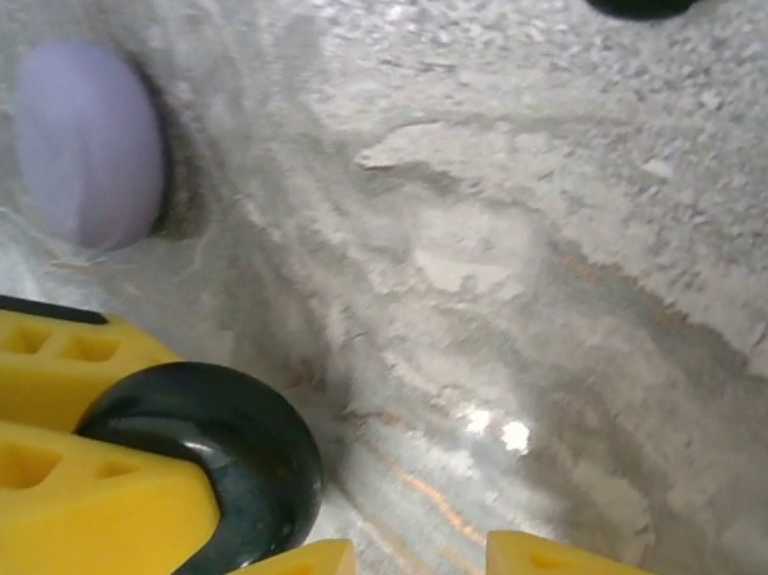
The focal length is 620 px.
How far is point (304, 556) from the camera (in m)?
0.083
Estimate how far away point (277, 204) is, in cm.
12.5
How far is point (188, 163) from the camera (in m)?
0.143
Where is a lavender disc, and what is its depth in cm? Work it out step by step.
Pixel: (92, 139)
Edges: (73, 38), (108, 248)
Size in pixels = √((108 − 73)² + (248 − 38)²) = 213 px
Real size ≈ 4.7 cm
Distance from the camera = focal length × real size / size in pixels = 620 × 4.7 / 213 = 13.7 cm
